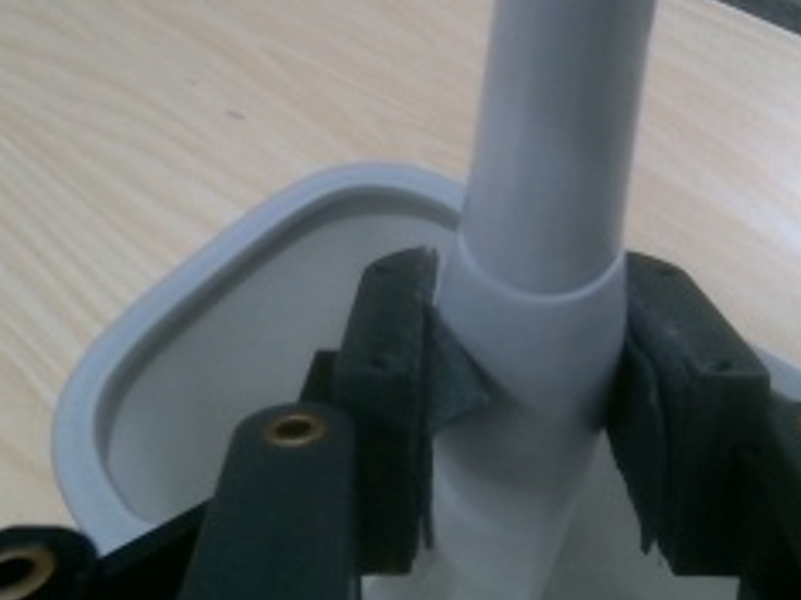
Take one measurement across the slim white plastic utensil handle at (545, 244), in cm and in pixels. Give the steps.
Physical size ≈ 1.8 cm
Edges: (462, 235), (618, 253)
Size in pixels = √((618 − 462)² + (253 − 235)²) = 157 px
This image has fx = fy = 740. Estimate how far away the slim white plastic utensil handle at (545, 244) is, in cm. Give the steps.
Distance from the camera = focal length × physical size / size in pixels = 740 × 1.8 / 157 = 8.5 cm
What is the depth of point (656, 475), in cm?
7.9
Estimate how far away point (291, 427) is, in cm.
7.1
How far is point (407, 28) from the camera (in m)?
0.342
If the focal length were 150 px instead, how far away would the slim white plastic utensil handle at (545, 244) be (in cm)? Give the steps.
Distance from the camera = focal length × physical size / size in pixels = 150 × 1.8 / 157 = 1.7 cm
